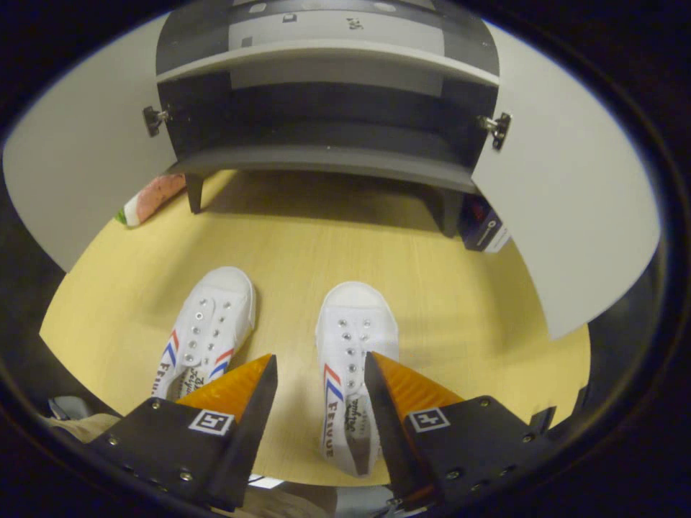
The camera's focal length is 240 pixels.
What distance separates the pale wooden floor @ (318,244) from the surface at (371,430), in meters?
0.261
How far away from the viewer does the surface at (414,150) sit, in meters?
0.315
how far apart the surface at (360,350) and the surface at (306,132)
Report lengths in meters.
0.385
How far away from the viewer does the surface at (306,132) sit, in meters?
0.348
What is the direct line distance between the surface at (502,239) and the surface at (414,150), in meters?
0.213
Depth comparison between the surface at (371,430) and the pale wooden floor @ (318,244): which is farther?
pale wooden floor @ (318,244)
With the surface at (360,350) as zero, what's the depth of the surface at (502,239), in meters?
0.124
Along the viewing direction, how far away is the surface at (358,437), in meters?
0.134
